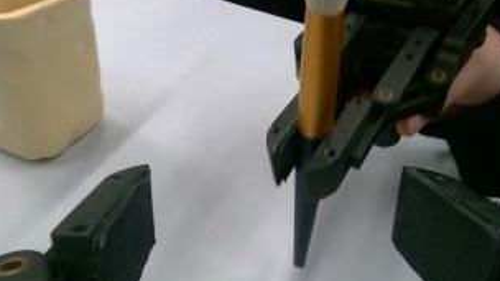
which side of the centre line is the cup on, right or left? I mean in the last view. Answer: left
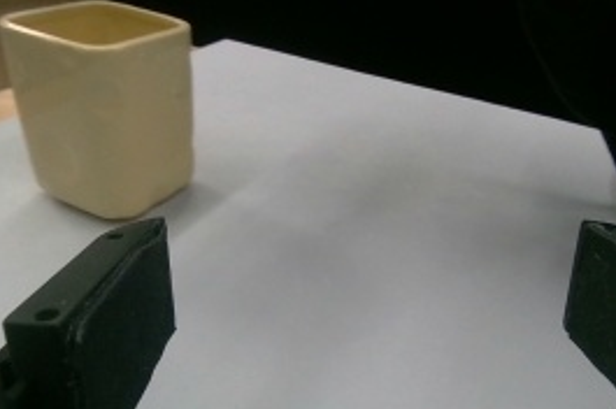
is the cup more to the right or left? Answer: left
